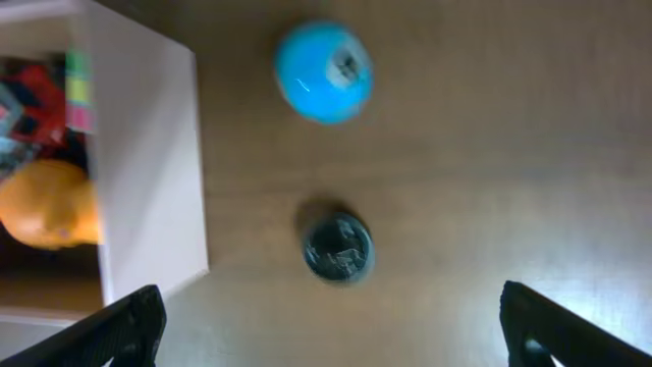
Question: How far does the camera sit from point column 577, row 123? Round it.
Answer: 22 cm.

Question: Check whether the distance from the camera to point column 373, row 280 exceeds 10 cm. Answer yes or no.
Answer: Yes.

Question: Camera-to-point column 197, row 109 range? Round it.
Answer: Point column 197, row 109 sits about 28 cm away.

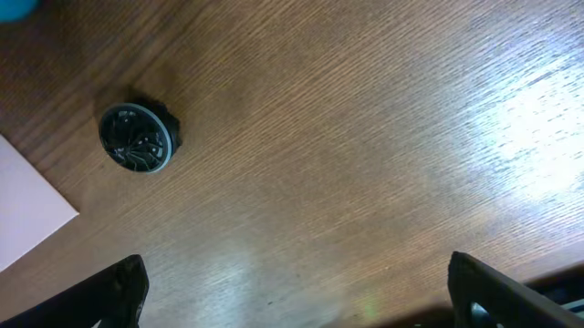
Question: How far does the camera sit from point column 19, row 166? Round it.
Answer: 26 cm.

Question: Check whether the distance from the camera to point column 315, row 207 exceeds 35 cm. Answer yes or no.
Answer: No.

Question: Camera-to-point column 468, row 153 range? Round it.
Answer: Point column 468, row 153 sits about 20 cm away.

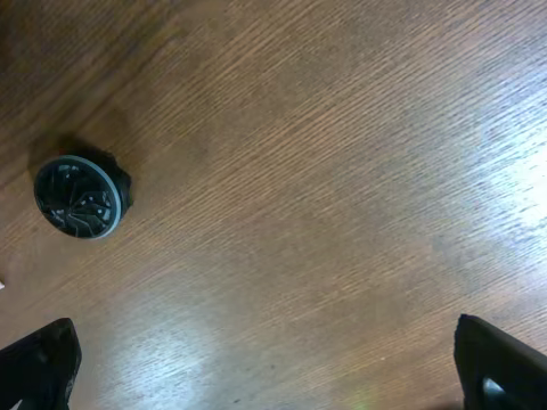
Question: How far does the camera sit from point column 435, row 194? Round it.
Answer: 21 cm.

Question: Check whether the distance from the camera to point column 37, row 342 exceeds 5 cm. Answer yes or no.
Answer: Yes.

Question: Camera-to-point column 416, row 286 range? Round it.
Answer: Point column 416, row 286 sits about 24 cm away.

